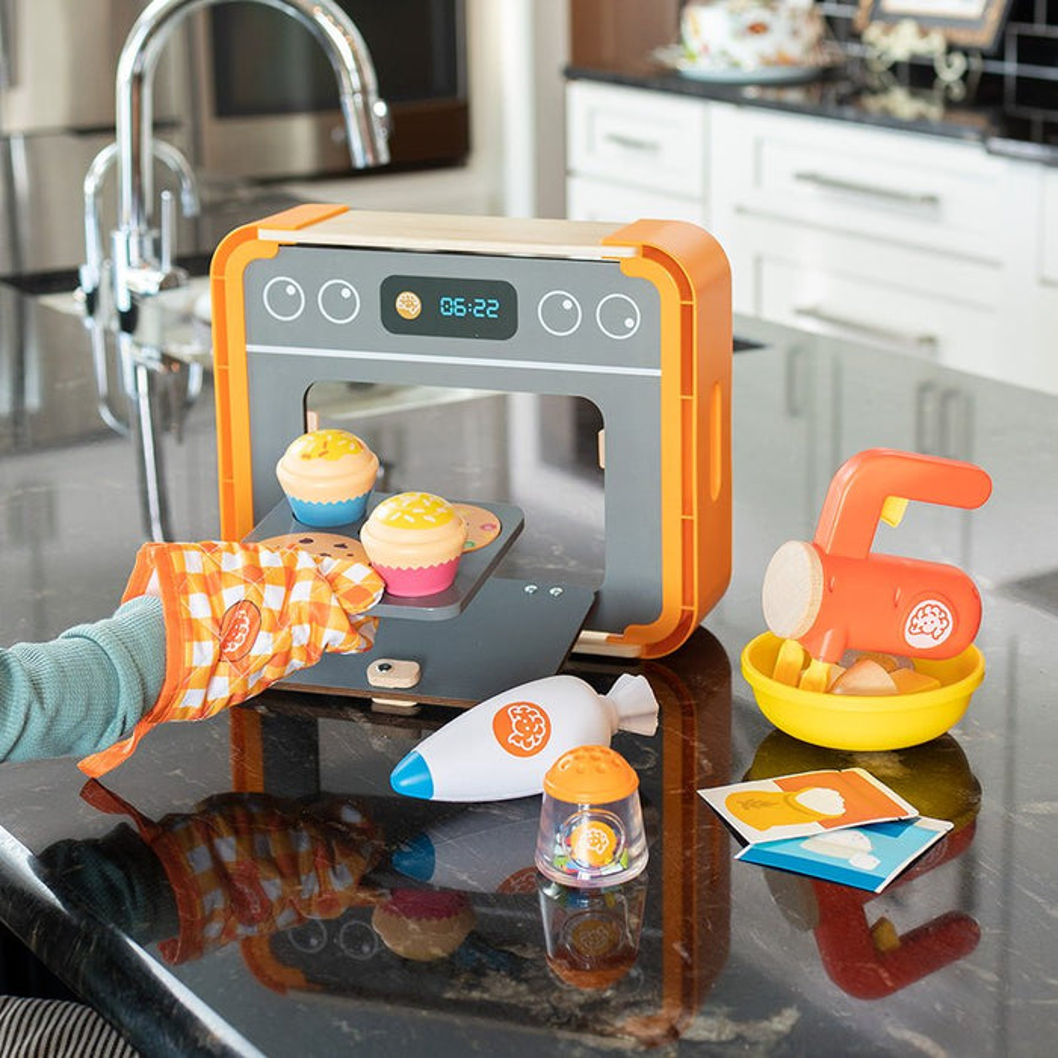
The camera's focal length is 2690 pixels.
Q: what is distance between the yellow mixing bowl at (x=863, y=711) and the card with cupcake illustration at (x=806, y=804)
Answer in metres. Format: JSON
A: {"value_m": 0.07}
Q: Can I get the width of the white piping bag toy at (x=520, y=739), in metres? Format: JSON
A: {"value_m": 0.05}
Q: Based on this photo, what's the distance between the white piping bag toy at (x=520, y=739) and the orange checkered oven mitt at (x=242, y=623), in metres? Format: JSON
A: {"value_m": 0.16}
